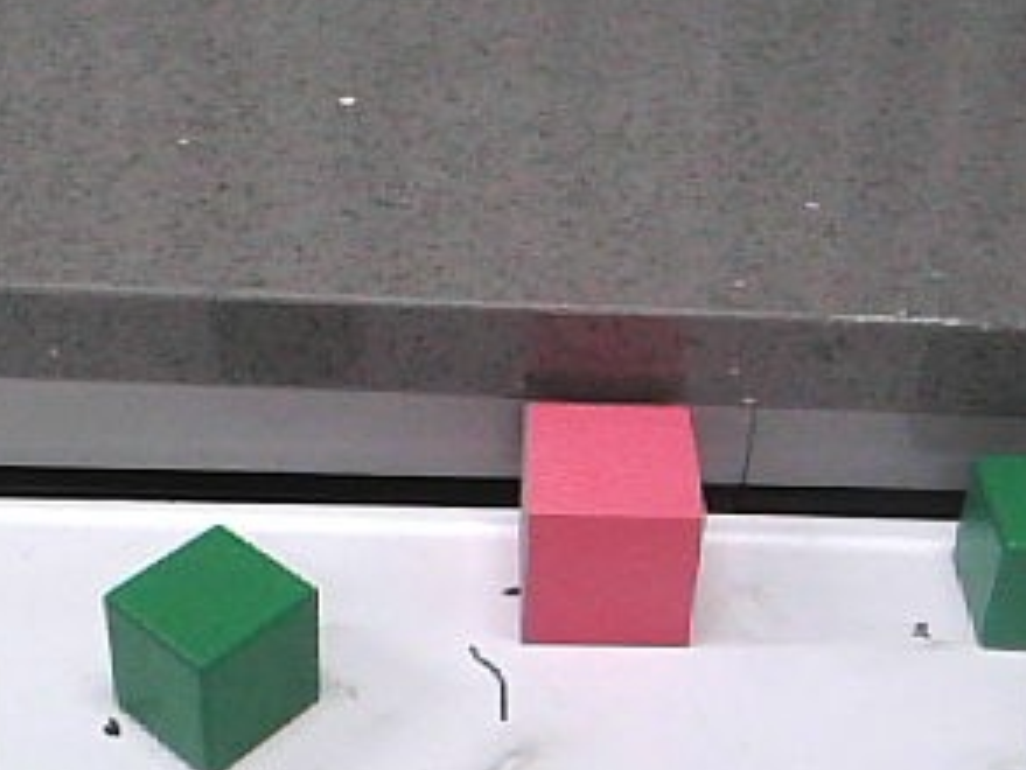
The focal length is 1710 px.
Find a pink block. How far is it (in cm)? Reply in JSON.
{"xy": [614, 474], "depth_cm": 58.2}
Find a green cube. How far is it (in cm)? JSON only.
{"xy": [215, 628], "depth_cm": 52.8}
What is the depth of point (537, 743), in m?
0.559
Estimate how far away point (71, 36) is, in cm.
76.3
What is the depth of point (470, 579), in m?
0.622
